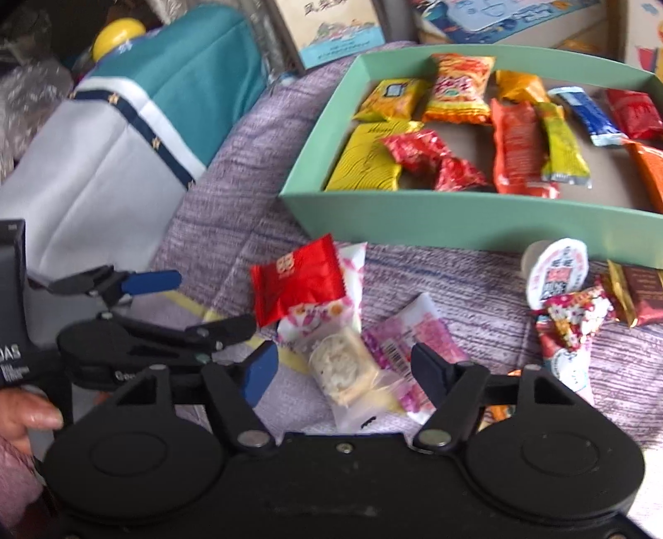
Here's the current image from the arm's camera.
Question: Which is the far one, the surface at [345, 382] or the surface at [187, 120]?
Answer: The surface at [187, 120]

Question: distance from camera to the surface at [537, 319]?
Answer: 16.0cm

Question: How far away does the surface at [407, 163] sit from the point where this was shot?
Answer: 22.4cm

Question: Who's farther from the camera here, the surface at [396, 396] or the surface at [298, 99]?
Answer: The surface at [298, 99]

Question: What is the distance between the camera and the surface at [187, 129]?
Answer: 36.2cm

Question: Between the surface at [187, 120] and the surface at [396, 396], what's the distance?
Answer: 42.8cm

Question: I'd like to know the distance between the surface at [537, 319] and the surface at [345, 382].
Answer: 12.3cm

